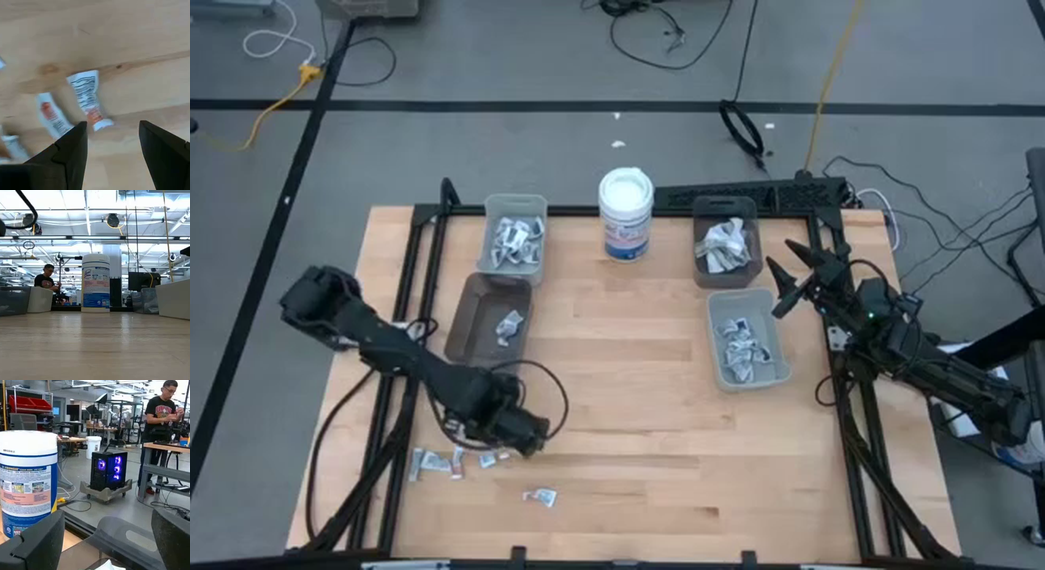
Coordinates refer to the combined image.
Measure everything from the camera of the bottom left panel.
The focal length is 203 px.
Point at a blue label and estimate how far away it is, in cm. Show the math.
Position in the image: (26, 481)
Edge pixels: (1, 500), (55, 499)
Size in the image = sqrt((55 - 1)^2 + (500 - 499)^2) = 54 px
True size ≈ 9.8 cm
Depth = focal length * true size / size in the image = 203 * 9.8 / 54 = 36.8 cm
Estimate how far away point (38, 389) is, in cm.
496.6
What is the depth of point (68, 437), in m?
3.15
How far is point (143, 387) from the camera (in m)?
4.92
